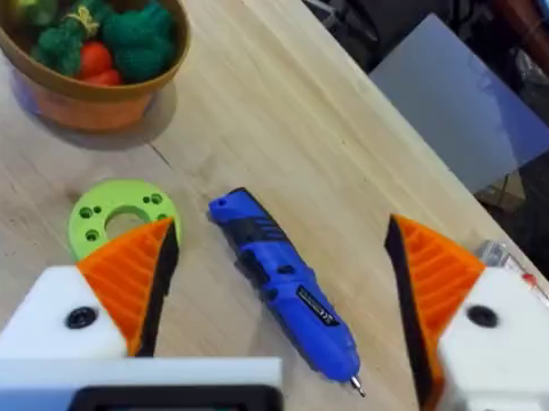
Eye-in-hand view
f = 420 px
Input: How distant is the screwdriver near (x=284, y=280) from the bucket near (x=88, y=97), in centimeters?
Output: about 21.6 centimeters
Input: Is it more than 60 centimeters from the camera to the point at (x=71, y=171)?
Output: nope
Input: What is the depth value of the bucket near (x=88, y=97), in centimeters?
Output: about 30.0 centimeters
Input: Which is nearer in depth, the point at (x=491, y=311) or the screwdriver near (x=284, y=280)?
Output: the point at (x=491, y=311)
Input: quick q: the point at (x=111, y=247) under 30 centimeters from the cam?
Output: yep
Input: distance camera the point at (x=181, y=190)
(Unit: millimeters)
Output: about 400 millimeters
